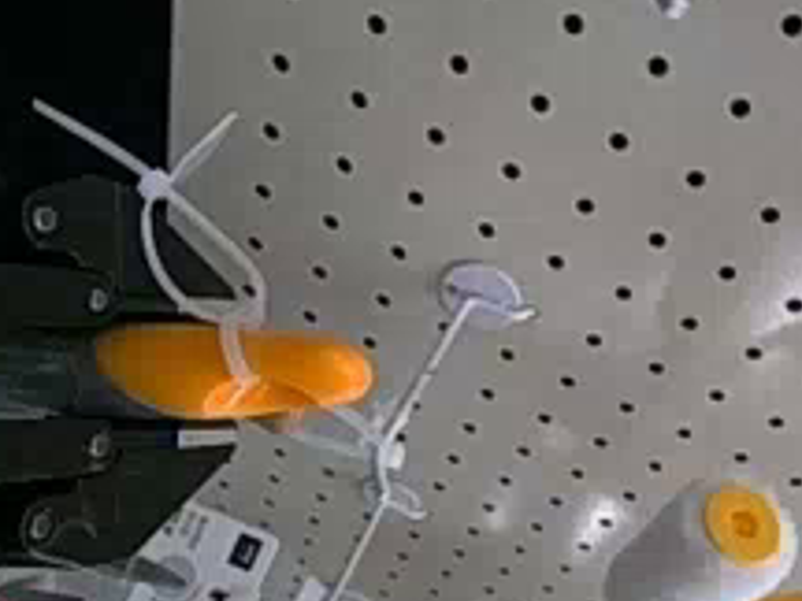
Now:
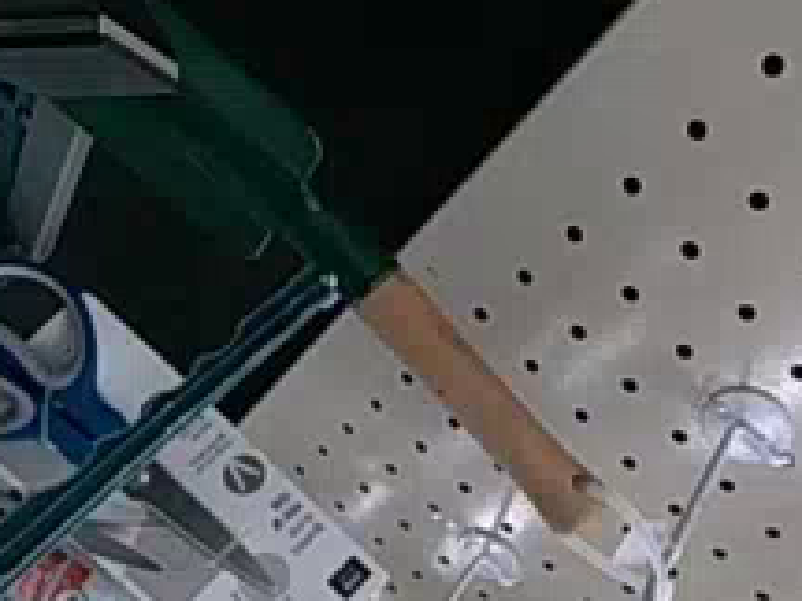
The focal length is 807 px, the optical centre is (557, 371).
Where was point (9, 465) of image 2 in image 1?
out of view
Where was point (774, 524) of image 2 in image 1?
[564, 374]
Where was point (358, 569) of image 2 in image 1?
[249, 542]
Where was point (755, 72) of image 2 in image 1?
out of view
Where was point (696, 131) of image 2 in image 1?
[283, 65]
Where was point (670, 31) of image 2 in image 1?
out of view
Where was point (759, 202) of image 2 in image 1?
[363, 101]
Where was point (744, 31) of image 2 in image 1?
out of view
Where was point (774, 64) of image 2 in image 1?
out of view
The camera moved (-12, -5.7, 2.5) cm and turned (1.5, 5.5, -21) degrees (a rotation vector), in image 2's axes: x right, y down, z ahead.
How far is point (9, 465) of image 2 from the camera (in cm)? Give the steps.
In image 1: out of view, so can't triangulate
Depth by eye ≈ 31.0 cm
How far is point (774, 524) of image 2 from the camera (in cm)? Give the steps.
In image 1: (564, 374)
Lens distortion: small
Without the rotation = (564, 374) rotated by (-1.5, -5.5, 21) degrees = (483, 383)
Shift in x = 483 - 774 = -291 px
Pixels from centre = 483 - 557 = -74 px
Depth = (focal length · move right - pixels from centre · move ahead) / shift = (807 · (-12) - (-74) · 2.5) / (-291) = (-9684 - (-185)) / (-291) = -9499 / (-291) = 32.6 cm
